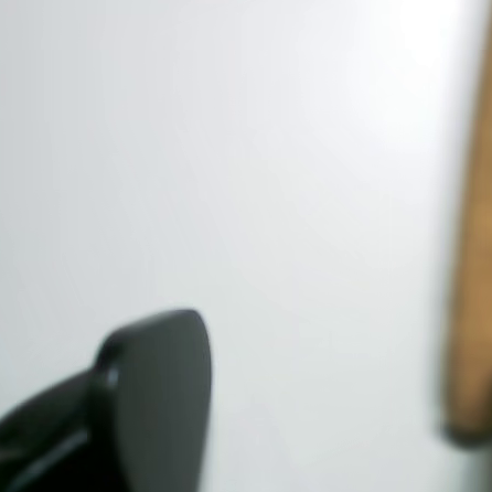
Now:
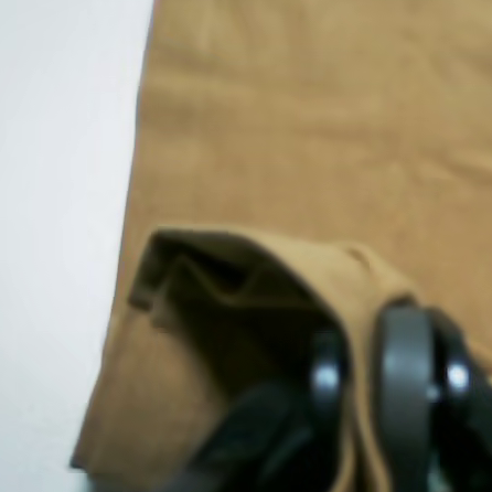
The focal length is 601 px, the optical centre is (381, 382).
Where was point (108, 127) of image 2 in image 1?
out of view
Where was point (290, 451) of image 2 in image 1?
on the gripper
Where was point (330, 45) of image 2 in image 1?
out of view
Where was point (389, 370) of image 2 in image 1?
moved
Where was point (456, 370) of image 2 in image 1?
on the gripper
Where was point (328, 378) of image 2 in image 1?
moved
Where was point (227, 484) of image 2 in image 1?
on the gripper
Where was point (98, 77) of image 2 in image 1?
out of view
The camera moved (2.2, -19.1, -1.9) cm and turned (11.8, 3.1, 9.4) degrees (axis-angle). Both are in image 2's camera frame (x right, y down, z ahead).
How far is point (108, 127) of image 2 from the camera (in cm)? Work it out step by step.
In image 1: out of view, so can't triangulate
Depth: about 19.8 cm
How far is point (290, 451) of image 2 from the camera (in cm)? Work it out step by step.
In image 1: it moves with the camera, so can't triangulate
Depth: about 9.0 cm
